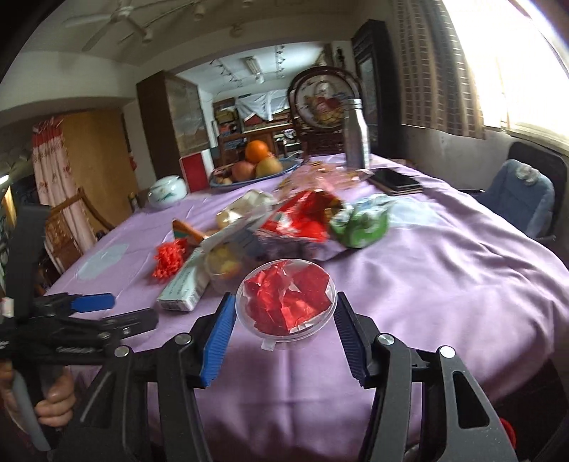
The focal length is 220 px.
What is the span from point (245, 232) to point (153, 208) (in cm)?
60.6

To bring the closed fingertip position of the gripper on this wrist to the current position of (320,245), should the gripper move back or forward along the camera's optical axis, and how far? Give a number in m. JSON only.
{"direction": "forward", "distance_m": 0.086}

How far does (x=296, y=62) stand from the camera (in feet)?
10.58

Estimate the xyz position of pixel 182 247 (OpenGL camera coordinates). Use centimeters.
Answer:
(-14.9, -0.7, -29.1)

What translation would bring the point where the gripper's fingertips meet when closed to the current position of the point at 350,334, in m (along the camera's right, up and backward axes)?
(0.026, -0.002, 0.046)

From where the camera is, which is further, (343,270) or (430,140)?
(430,140)

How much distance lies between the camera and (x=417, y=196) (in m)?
0.36

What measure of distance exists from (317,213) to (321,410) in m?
0.19

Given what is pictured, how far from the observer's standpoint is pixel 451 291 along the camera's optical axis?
6.01 inches

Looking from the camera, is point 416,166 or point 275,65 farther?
point 275,65

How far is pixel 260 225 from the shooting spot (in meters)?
0.21

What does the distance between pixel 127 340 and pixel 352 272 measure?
23.9 centimetres

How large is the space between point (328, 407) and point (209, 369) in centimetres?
7.6

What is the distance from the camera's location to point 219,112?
4549 millimetres

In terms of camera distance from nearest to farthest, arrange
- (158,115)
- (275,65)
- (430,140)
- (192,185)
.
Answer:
(192,185), (430,140), (158,115), (275,65)

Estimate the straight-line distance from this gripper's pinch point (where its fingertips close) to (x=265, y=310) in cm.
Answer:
2.8

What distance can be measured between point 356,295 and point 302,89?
2.194ft

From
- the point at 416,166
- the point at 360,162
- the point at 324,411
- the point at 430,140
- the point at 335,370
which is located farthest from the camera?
the point at 416,166

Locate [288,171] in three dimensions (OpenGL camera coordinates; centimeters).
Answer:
(0.7, 21.8, -64.9)

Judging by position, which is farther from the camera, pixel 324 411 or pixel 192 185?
pixel 192 185

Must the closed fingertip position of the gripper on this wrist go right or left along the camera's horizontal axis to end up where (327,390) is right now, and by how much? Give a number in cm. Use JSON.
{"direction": "right", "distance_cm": 2.3}

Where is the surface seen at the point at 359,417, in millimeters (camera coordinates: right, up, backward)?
(41, -98, -88)

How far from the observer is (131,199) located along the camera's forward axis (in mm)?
2057

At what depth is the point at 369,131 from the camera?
5.971ft

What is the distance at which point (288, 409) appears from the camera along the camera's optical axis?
0.10m

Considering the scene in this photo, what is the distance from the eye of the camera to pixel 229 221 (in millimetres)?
329

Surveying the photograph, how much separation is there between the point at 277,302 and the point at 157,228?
1.520ft
